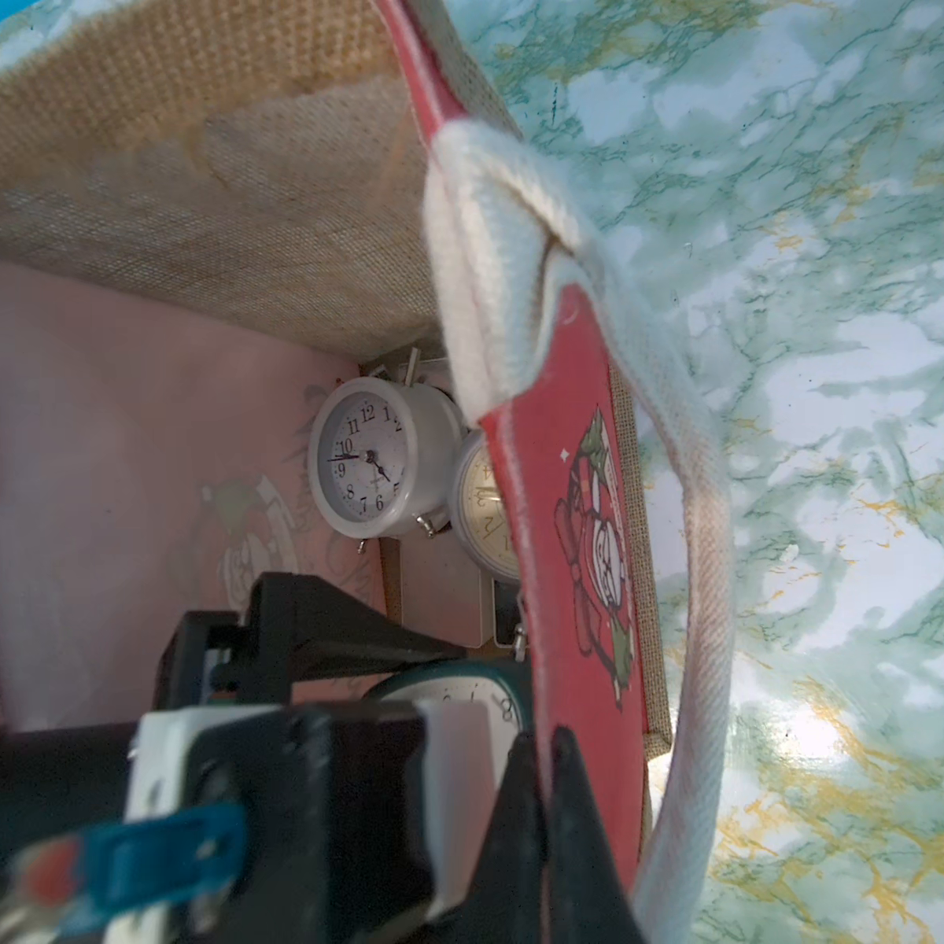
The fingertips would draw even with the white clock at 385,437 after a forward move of 186 mm.
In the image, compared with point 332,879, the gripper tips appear higher.
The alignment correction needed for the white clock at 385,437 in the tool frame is 70 mm left and 22 mm down.
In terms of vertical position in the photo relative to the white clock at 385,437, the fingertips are further down.
